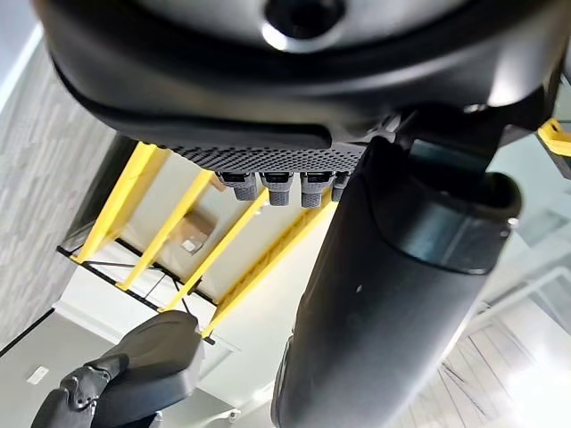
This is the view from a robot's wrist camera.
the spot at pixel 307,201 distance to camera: 15.7 centimetres
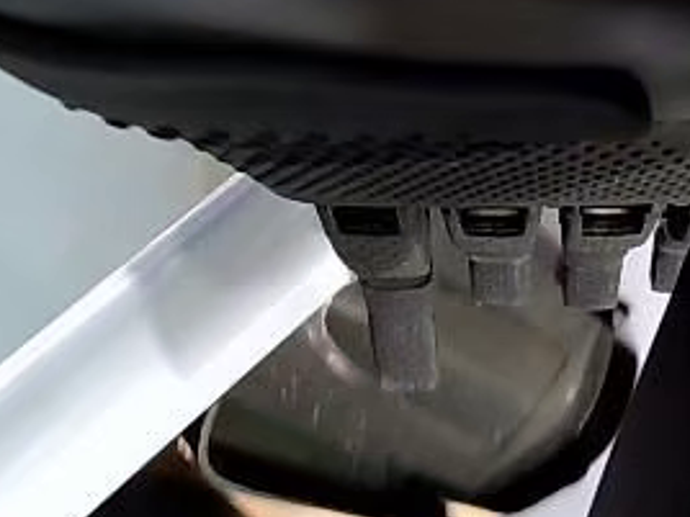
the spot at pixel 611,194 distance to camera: 9.0 centimetres
